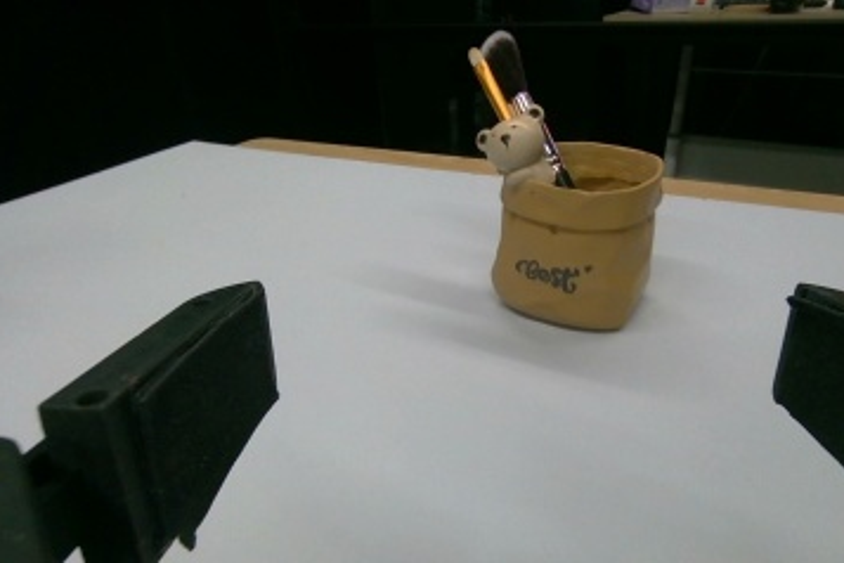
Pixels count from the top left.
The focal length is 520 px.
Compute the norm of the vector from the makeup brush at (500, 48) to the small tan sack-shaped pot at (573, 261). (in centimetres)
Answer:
11.6
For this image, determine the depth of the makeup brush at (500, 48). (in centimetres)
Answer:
26.2
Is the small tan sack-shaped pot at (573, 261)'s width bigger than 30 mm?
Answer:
Yes
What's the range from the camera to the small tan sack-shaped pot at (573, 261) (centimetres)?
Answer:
24.0
